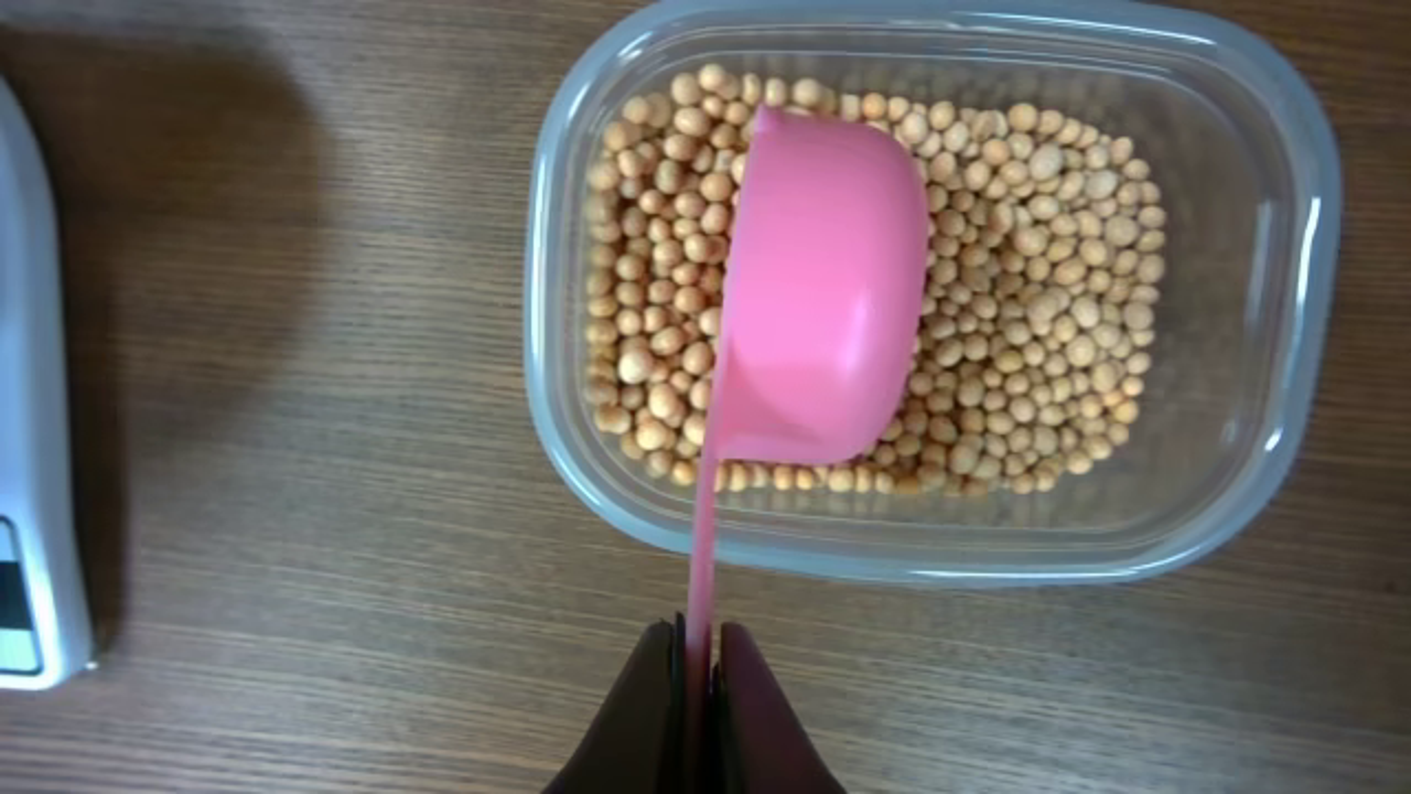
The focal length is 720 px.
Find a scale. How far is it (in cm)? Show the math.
Location: (47, 629)
Edges: (46, 181), (46, 687)
Apparent span = 687 - 181 = 506 px
Real span ≈ 15.7 cm
Distance from the camera = focal length × real span / apparent span = 720 × 15.7 / 506 = 22.3 cm
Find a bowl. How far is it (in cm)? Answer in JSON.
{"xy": [1158, 73], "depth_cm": 14.2}
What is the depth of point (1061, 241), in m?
0.174
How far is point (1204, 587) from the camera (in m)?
0.223
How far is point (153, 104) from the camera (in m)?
0.216
